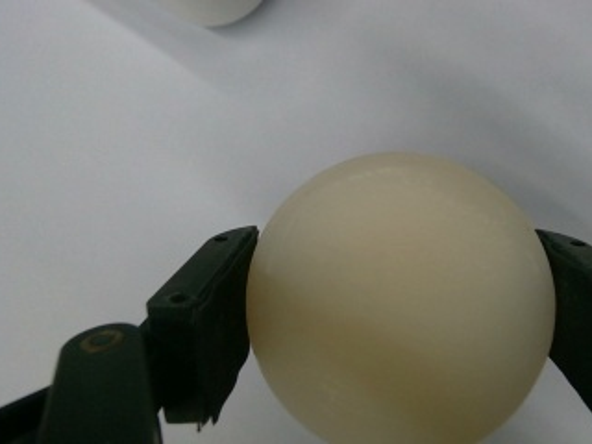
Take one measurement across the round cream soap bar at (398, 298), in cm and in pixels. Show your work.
Actual span: about 6.3 cm
Endpoints: (248, 298), (554, 298)
Apparent span = 554 - 248 = 306 px
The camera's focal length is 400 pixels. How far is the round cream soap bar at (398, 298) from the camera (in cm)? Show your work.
Depth = focal length * actual span / apparent span = 400 * 6.3 / 306 = 8.2 cm
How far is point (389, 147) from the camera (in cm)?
13.9
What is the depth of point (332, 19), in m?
0.14
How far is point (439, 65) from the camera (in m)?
0.14
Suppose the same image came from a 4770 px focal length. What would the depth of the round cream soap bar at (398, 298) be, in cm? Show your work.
Depth = focal length * actual span / apparent span = 4770 * 6.3 / 306 = 98.2 cm
